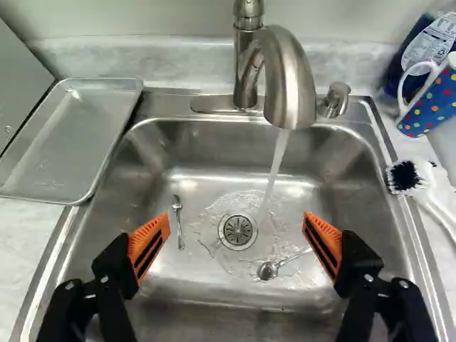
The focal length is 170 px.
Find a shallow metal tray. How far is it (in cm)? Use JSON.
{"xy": [54, 162], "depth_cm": 34.3}
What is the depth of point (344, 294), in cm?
11.4
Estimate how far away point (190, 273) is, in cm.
44.9
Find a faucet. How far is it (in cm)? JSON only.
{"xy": [269, 48], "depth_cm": 16.8}
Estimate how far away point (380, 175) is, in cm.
32.5
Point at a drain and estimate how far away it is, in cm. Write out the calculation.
Location: (238, 231)
Opposite edges: (219, 232), (257, 232)
Span in the image = 257 - 219 = 38 px
Real span ≈ 11.2 cm
Depth = focal length × real span / span in the image = 170 × 11.2 / 38 = 50.1 cm
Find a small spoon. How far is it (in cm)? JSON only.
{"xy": [268, 271], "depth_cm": 44.5}
